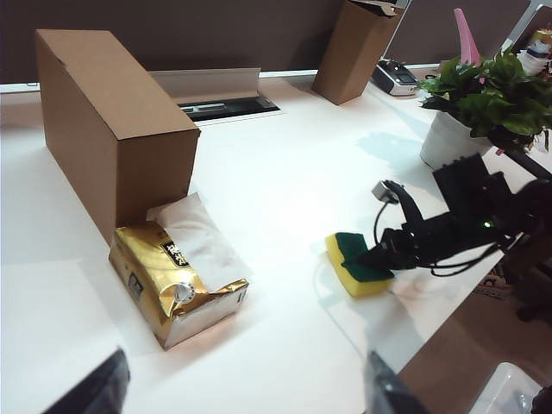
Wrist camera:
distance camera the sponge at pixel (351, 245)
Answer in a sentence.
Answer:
The range from the camera to the sponge at pixel (351, 245) is 59.8 cm.
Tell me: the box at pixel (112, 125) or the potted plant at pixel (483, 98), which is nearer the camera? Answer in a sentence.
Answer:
Of the two, the box at pixel (112, 125) and the potted plant at pixel (483, 98), the one nearest the camera is the box.
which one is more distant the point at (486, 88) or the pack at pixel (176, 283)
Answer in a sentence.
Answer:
In terms of distance to the camera, between the point at (486, 88) and the pack at pixel (176, 283) the larger belongs to the point at (486, 88).
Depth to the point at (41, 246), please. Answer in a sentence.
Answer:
The camera's distance to the point at (41, 246) comes out to 45.9 cm.
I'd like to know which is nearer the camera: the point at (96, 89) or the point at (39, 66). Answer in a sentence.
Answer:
Of the two, the point at (96, 89) and the point at (39, 66), the one nearest the camera is the point at (96, 89).
